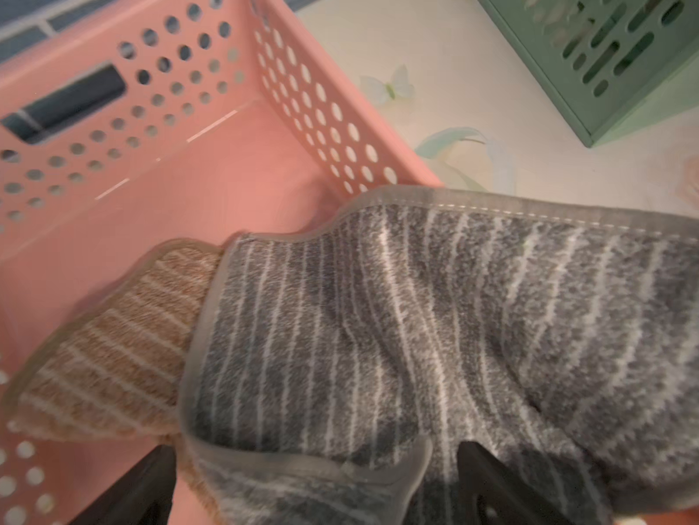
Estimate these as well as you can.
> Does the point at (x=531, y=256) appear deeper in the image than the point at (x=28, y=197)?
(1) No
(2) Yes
(1) No
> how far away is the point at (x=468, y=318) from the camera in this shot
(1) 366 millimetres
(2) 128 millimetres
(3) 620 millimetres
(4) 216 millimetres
(2) 128 millimetres
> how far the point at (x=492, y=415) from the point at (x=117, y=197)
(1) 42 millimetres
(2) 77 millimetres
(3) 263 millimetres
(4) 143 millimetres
(3) 263 millimetres
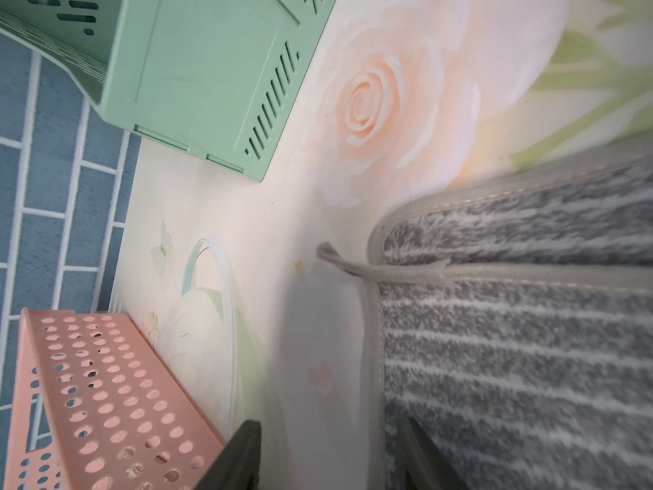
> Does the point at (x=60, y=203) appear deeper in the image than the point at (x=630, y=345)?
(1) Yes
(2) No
(1) Yes
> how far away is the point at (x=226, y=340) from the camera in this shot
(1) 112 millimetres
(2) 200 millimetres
(2) 200 millimetres
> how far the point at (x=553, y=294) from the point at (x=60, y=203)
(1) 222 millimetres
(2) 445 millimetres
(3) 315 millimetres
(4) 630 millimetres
(2) 445 millimetres
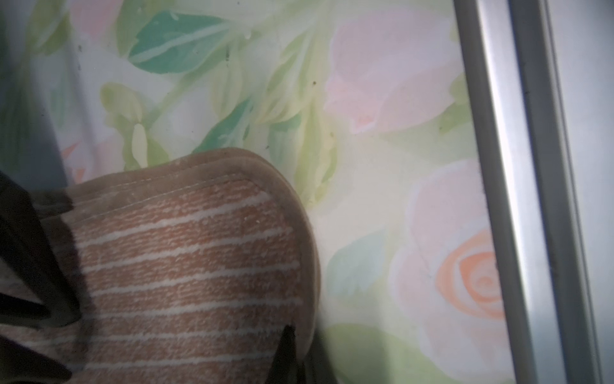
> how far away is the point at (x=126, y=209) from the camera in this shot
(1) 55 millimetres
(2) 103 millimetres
(2) 103 millimetres
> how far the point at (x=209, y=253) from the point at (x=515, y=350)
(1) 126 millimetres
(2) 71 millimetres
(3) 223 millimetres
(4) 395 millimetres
(1) 126 millimetres
